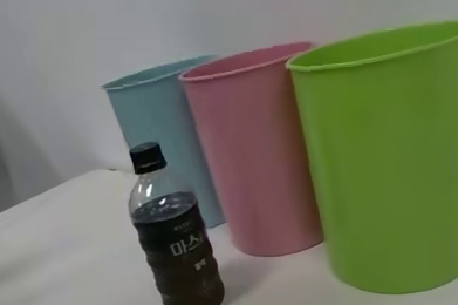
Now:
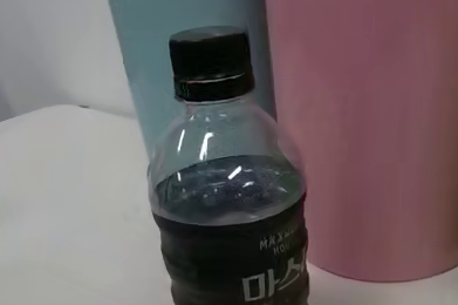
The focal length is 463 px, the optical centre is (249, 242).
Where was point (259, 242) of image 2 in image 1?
[173, 227]
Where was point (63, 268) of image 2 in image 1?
[100, 269]
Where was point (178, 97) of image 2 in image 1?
[136, 173]
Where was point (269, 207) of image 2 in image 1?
[176, 212]
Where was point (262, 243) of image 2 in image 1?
[175, 228]
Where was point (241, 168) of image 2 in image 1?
[165, 198]
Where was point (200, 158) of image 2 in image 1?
[148, 196]
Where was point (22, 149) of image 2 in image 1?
[70, 204]
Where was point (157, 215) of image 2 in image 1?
[133, 222]
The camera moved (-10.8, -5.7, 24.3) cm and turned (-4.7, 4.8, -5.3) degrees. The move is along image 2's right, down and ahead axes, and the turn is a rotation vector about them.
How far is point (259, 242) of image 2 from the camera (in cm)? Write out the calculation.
In image 1: (173, 227)
Lens distortion: small
With the camera's turn undone = (173, 227) rotated by (4.7, -4.8, 5.3) degrees = (135, 179)
Shift in x = 135 − 259 = -124 px
Pixels from centre = 135 − 249 = -114 px
Depth = (focal length × move right − pixels from centre × move ahead) / shift = (463 × (-10.8) − (-114) × 24.3) / (-124) = (-5000.4 − (-2770.2)) / (-124) = -2230.2 / (-124) = 18.0 cm
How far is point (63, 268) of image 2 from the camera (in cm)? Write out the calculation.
In image 1: (100, 269)
Lens distortion: small
With the camera's turn undone = (100, 269) rotated by (4.7, -4.8, 5.3) degrees = (56, 215)
Shift in y = 215 − 268 = -53 px
Pixels from centre = 215 − 242 = -27 px
Depth = (focal length × move down − pixels from centre × move ahead) / shift = (463 × (-5.7) − (-27) × 24.3) / (-53) = (-2639.1 − (-656.1)) / (-53) = -1983 / (-53) = 37.4 cm
